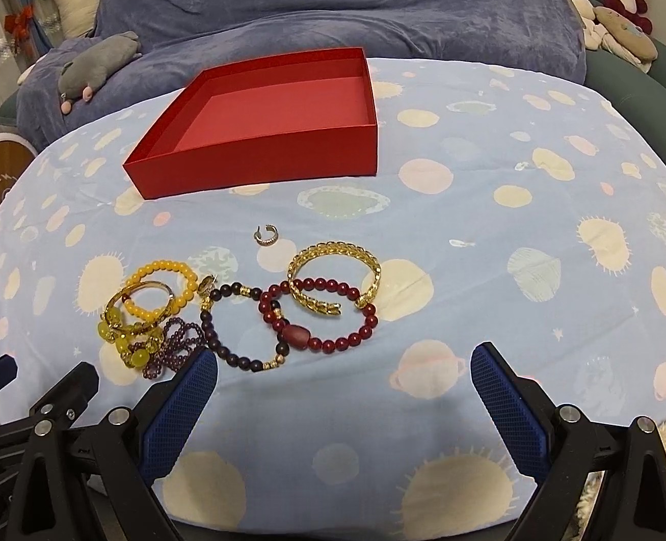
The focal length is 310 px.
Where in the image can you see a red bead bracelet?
(323, 317)

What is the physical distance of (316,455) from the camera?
14.6 centimetres

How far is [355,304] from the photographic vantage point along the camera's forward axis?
0.629 feet

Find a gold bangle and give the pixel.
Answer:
(336, 283)

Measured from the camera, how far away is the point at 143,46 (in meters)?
1.001

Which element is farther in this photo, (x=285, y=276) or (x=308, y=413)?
(x=285, y=276)

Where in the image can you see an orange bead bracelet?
(191, 279)

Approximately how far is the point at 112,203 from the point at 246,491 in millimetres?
322

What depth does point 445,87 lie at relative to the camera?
0.364 m

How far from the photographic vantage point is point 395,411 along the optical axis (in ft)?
0.508

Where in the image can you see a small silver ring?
(266, 235)

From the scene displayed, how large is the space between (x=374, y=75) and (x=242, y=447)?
1.530 feet

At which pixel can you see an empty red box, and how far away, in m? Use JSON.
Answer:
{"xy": [267, 123], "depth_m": 0.334}

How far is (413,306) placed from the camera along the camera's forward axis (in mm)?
189

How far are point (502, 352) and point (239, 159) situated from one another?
243mm

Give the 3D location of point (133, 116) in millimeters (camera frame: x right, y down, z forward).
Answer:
(-364, -274, 437)

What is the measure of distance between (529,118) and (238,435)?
44.4 cm

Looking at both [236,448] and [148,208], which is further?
[148,208]

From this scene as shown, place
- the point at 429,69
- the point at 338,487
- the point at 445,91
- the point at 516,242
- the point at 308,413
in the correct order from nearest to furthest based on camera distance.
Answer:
the point at 338,487 < the point at 308,413 < the point at 516,242 < the point at 445,91 < the point at 429,69

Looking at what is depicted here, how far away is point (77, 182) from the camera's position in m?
0.338

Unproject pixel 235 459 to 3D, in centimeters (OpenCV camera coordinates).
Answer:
(-5.5, 10.4, 14.6)

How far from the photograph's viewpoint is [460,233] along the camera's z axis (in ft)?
0.714

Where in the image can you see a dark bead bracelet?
(236, 327)
